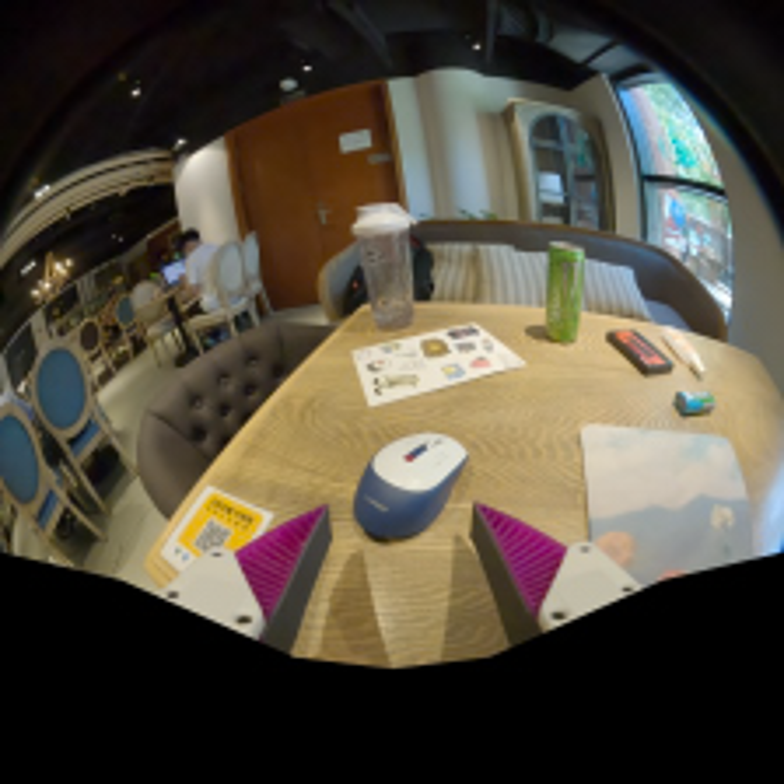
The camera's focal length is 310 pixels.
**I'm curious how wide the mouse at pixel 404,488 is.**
A grasp on the mouse at pixel 404,488 requires a jaw opening of about 0.066m.

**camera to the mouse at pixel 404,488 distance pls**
The camera sees the mouse at pixel 404,488 at a depth of 0.219m.

